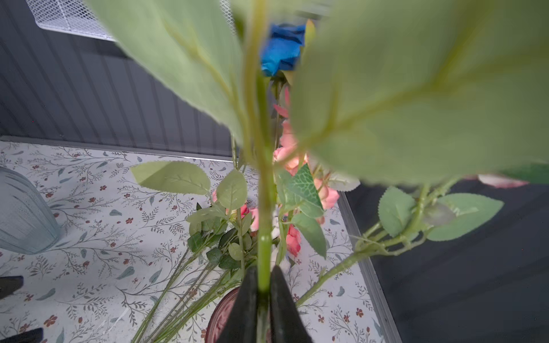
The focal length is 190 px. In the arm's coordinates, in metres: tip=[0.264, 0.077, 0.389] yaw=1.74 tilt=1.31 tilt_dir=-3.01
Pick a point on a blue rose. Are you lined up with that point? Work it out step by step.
Blue rose: pixel (282, 47)
Spot straight below the gripper: (262, 276)
Gap right in the picture ~ 0.010 m
Gap up in the picture ~ 0.166 m
Picture right, in the arm's axes = (cos(yaw), sin(yaw)) = (cos(1.74), sin(1.74)) = (-0.168, 0.986)
Picture up, in the arm's axes = (-sin(yaw), cos(yaw)) = (-0.986, -0.168)
Move = gap right * picture right + gap up * picture up = 0.010 * (-0.168, 0.986) + 0.166 * (-0.986, -0.168) = (-0.165, -0.018) m
Goal = tip + move = (0.264, 0.077) + (-0.165, -0.018) = (0.099, 0.059) m
Distance to move = sqrt((-0.165)**2 + (-0.018)**2) = 0.166 m
Lined up (within 0.02 m)? 0.166 >= 0.02, so no
